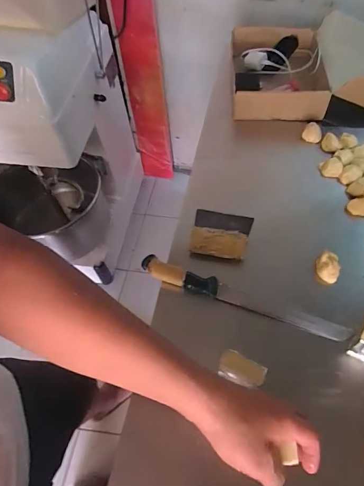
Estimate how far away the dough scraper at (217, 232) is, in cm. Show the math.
Edge pixels: (191, 232), (248, 241)
Real size: about 10.0 cm
Size in the image = sqrt((248 - 191)^2 + (241 - 232)^2) = 58 px
Focal length: about 350 px
Distance = focal length * real size / size in the image = 350 * 10.0 / 58 = 60.3 cm
